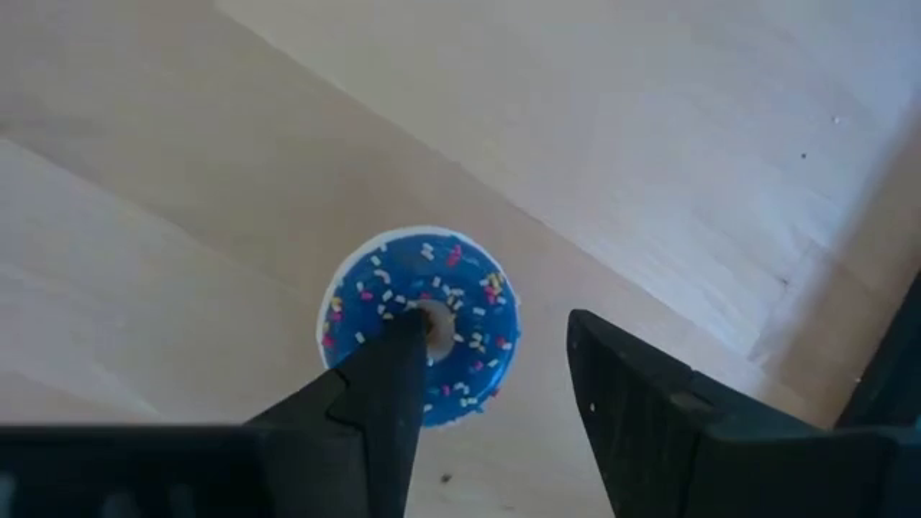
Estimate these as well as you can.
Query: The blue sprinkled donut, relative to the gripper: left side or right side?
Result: Left
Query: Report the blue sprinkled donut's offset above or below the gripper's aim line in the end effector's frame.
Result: 2 cm up
